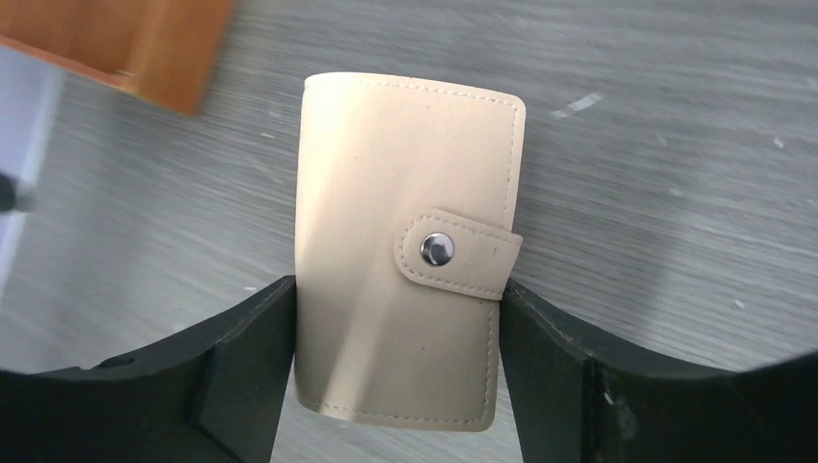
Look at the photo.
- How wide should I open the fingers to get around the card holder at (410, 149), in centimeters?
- About 6.6 cm across.
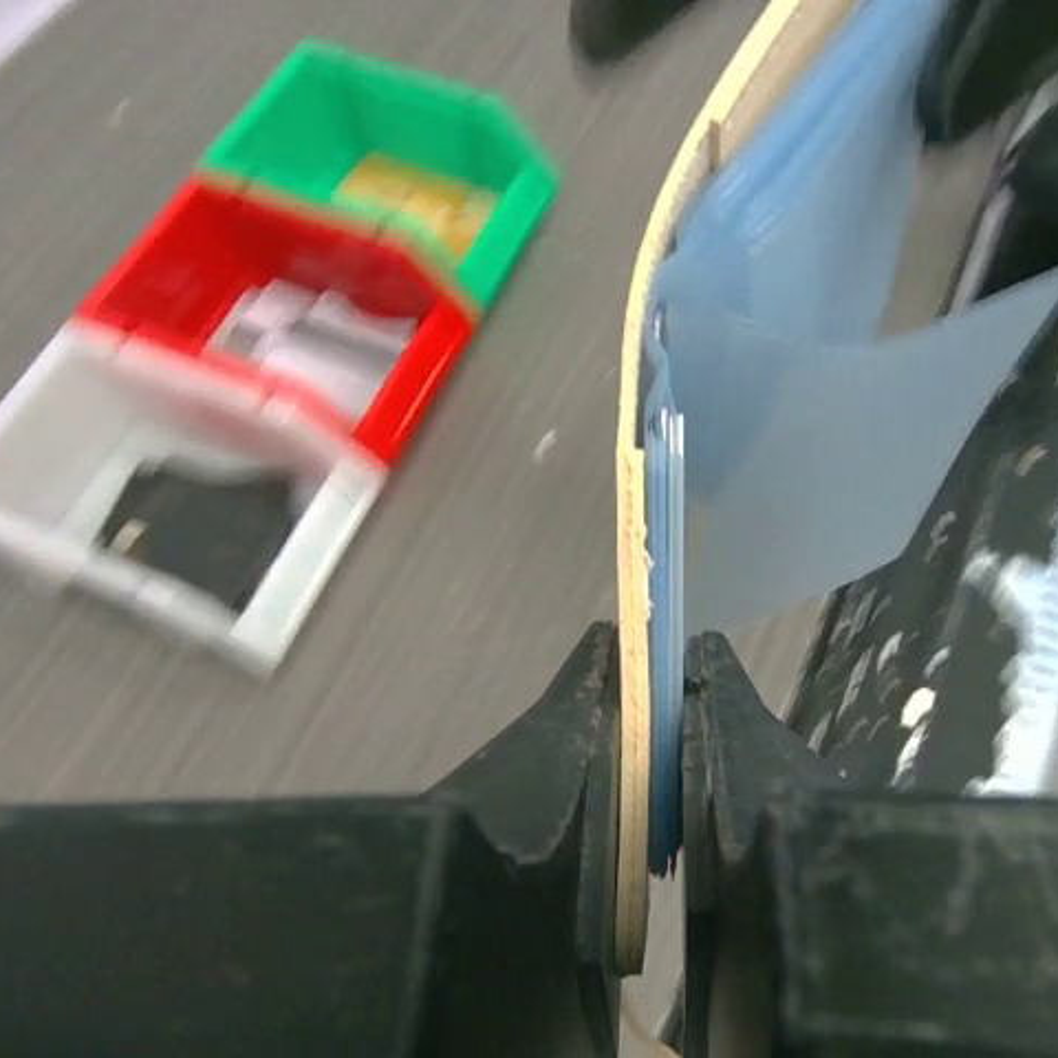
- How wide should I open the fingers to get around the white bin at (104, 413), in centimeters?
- About 12.3 cm across.
